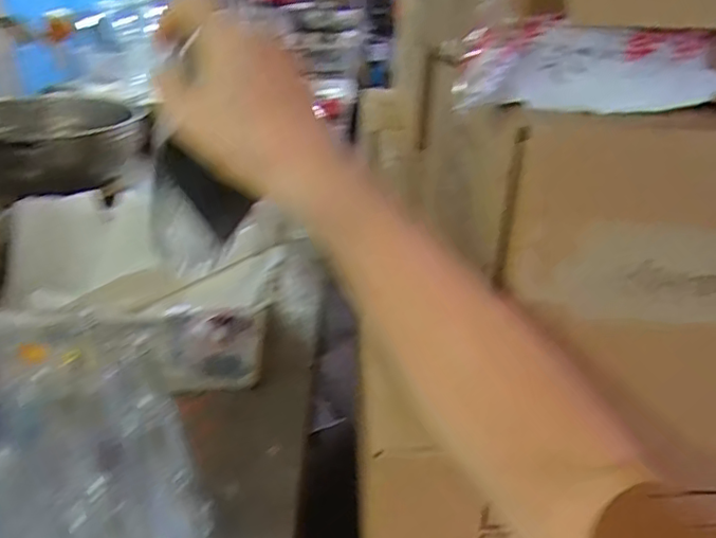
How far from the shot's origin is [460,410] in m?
0.324

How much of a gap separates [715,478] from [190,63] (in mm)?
465

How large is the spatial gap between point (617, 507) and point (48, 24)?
3.509ft

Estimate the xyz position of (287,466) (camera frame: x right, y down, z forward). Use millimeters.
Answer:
(-72, 201, 656)

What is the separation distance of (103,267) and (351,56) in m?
1.956

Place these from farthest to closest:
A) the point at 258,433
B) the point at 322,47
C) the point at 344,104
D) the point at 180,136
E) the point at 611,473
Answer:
the point at 322,47 → the point at 344,104 → the point at 258,433 → the point at 180,136 → the point at 611,473

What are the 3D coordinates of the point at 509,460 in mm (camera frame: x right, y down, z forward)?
(75, 95, 317)

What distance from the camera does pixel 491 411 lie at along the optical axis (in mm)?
316

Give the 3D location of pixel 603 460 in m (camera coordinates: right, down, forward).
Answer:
(0.116, 0.090, 0.300)

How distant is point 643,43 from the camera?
34.4 centimetres

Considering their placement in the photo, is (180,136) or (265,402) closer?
(180,136)

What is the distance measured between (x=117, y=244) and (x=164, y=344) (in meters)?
0.265

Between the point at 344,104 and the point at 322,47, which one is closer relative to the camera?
the point at 344,104

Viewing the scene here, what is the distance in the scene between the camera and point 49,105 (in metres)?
1.214

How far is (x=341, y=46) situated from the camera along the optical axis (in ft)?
8.640

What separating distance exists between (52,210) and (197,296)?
0.277m

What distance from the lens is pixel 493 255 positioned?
36.6 centimetres

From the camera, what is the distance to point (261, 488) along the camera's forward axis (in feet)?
2.077

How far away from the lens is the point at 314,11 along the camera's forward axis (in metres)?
2.718

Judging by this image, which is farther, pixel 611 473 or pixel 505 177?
pixel 505 177

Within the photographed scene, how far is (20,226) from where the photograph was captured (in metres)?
0.902

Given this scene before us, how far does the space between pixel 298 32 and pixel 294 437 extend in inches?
91.95

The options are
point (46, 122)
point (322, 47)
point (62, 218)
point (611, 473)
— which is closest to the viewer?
point (611, 473)
